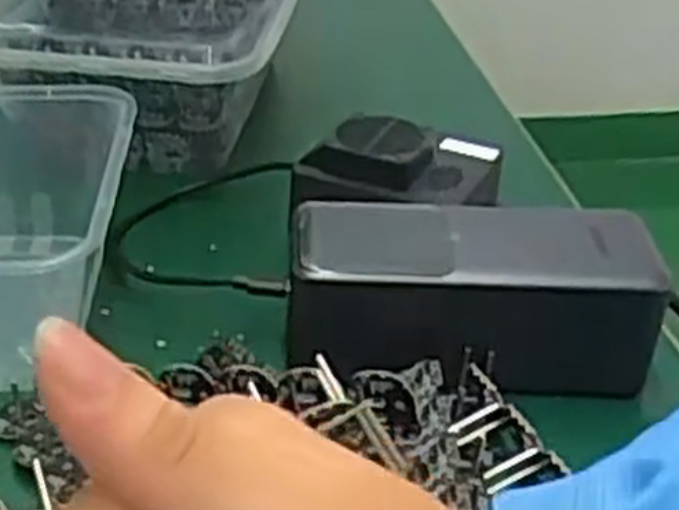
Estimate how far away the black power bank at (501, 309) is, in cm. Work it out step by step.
Edge pixels: (290, 292), (667, 304)
True size ≈ 13.9 cm
Apparent size = √((667 − 290)² + (304 − 292)²) = 377 px
Focal length ≈ 1090 px
Depth = focal length × true size ÷ apparent size = 1090 × 13.9 ÷ 377 = 40.2 cm
